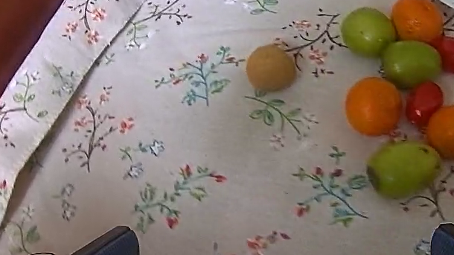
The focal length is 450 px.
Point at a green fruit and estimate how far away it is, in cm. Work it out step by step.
Pixel: (401, 168)
Edges: (371, 183), (435, 151)
Apparent size = √((435 - 371)² + (183 - 151)²) = 72 px
True size ≈ 3.6 cm
Depth = focal length · true size / apparent size = 450 · 3.6 / 72 = 22.5 cm
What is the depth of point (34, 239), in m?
0.232
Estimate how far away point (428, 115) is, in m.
0.237
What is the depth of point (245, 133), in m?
0.258
